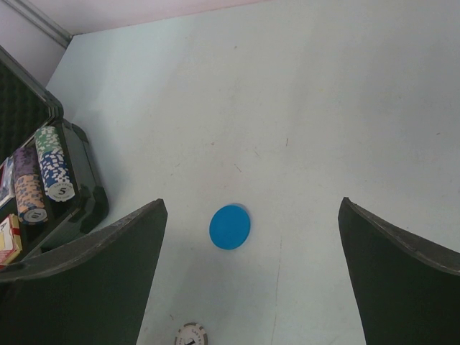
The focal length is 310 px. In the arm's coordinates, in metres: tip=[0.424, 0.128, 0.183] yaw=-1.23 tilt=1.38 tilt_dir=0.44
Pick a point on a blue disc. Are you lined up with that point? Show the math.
Blue disc: pixel (229, 226)
Where the gripper would land if lowered straight down: (333, 265)
Error right in the image ≈ -0.109 m
Error up in the image ≈ 0.050 m
Image right, in the arm's axes = (cos(yaw), sin(yaw)) = (cos(-1.23), sin(-1.23)) = (0.334, -0.942)
Image up, in the arm's axes = (-sin(yaw), cos(yaw)) = (0.942, 0.334)
Move = error right × image right + error up × image up = -0.109 × (0.334, -0.942) + 0.050 × (0.942, 0.334) = (0.011, 0.119) m
Goal = tip + move = (0.424, 0.128) + (0.011, 0.119) = (0.435, 0.247) m
Distance to move = √(0.011² + 0.119²) = 0.120 m
Lined up (within 0.02 m)? 0.120 ≥ 0.02, so no
